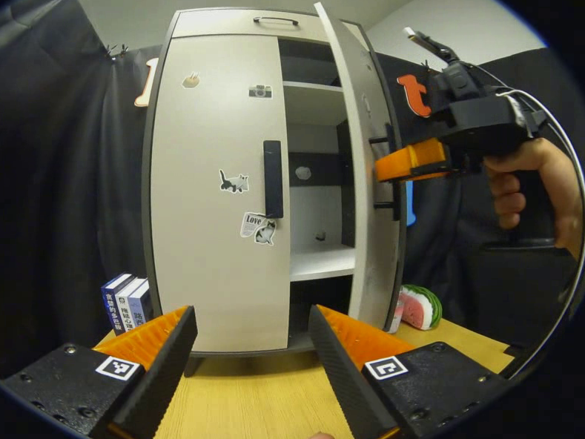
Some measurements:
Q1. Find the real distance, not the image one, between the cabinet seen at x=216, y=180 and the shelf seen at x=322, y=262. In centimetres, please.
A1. 31.6 centimetres

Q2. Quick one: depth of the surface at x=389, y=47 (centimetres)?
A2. 79.4 centimetres

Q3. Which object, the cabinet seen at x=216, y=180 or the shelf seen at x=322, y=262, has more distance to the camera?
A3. the shelf

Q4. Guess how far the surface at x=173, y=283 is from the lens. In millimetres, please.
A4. 377 millimetres

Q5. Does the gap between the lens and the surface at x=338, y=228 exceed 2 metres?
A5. no

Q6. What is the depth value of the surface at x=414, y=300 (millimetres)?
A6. 658 millimetres

